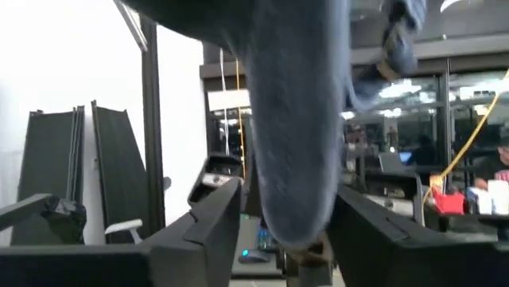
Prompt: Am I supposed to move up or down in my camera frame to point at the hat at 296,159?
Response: Up

